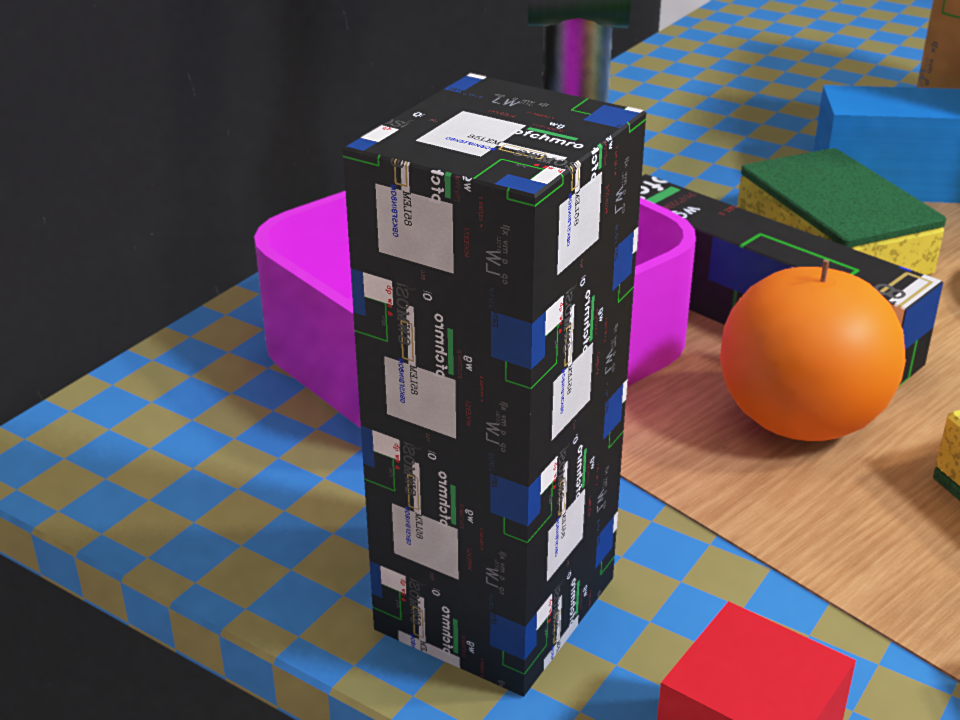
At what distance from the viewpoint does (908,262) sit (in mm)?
710

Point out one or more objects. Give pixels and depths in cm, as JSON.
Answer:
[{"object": "sponge", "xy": [844, 206], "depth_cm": 71.7}]

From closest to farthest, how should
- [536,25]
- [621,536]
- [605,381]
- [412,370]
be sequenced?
[412,370]
[605,381]
[621,536]
[536,25]

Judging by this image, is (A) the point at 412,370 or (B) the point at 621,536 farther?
(B) the point at 621,536

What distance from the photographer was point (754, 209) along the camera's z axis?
760 mm

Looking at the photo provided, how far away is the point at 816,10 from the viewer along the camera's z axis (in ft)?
3.700

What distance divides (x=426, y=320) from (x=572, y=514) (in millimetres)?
99

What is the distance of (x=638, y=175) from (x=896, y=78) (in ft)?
2.128

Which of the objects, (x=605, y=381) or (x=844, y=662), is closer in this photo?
(x=844, y=662)

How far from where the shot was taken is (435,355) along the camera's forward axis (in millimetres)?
406

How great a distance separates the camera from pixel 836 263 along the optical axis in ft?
2.079

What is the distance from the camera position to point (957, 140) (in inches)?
30.69

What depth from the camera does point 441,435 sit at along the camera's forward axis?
1.383ft

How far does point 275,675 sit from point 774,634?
0.186m

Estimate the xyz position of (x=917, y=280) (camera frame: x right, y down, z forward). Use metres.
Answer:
(0.211, -0.038, 0.619)

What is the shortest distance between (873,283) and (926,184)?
0.698ft

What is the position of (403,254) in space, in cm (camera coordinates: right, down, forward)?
(-2.3, -3.2, 39.2)

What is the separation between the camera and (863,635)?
1.609ft
